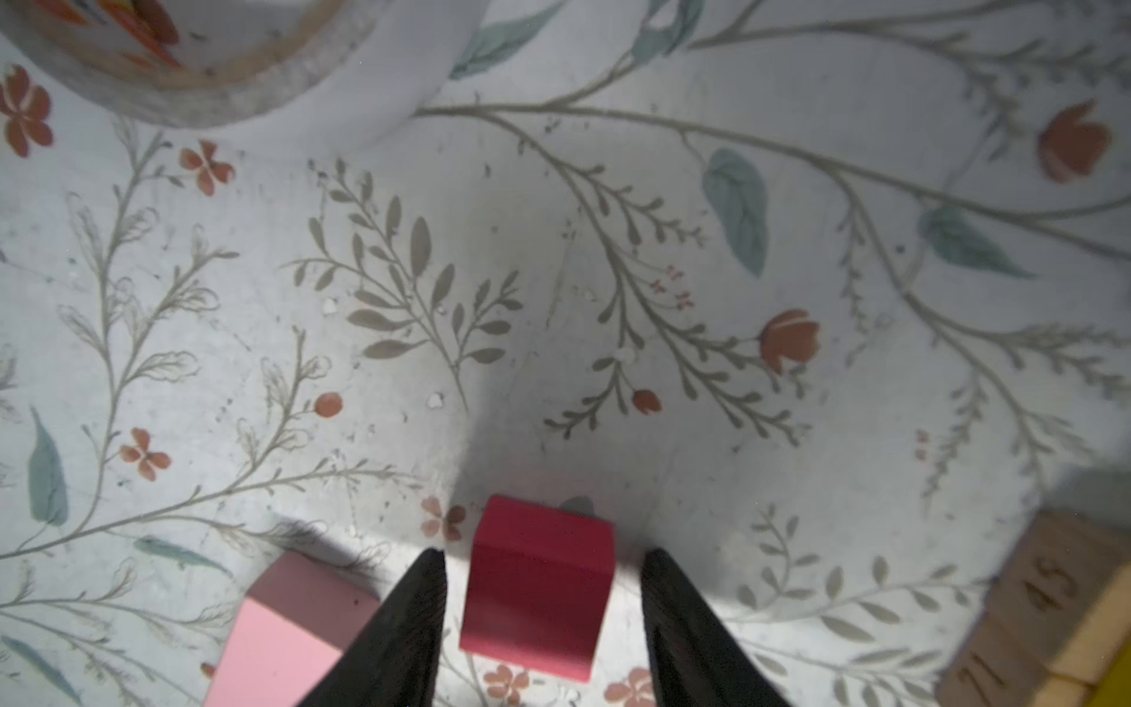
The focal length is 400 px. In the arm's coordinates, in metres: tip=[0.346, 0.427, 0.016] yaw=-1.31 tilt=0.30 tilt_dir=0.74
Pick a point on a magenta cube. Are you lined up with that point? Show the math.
Magenta cube: pixel (538, 588)
Going straight down, the gripper lands at: (541, 571)
Gap right in the image ≈ 0.000 m
Gap up in the image ≈ 0.005 m (measured in the arm's xy plane; from this camera angle, the point appears below the landing spot)
Image right, in the arm's axes = (cos(yaw), sin(yaw)) = (cos(-1.31), sin(-1.31)) = (0.258, -0.966)
Image up, in the arm's axes = (-sin(yaw), cos(yaw)) = (0.966, 0.258)
Move = gap right × image right + gap up × image up = 0.000 × (0.258, -0.966) + 0.005 × (0.966, 0.258) = (0.005, 0.001) m
Goal = tip + move = (0.346, 0.427) + (0.005, 0.001) = (0.351, 0.428) m
Distance to move = √(0.005² + 0.001²) = 0.005 m
Lined up (within 0.02 m)? 0.005 < 0.02, so yes
